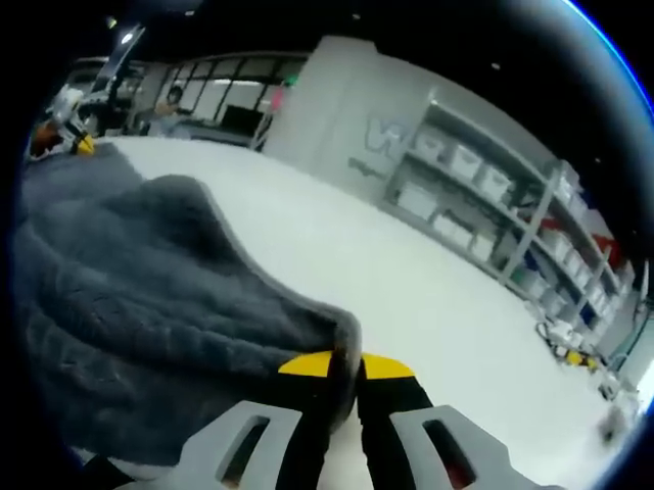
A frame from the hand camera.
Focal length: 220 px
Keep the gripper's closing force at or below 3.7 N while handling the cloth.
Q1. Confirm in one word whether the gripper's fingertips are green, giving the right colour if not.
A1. Yellow

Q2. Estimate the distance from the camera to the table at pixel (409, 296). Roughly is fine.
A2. 0.3 meters

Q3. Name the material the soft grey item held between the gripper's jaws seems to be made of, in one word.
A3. Fabric

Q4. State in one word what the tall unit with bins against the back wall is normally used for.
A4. Storage

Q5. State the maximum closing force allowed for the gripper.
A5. 3.7 N

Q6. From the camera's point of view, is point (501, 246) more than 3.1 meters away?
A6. No

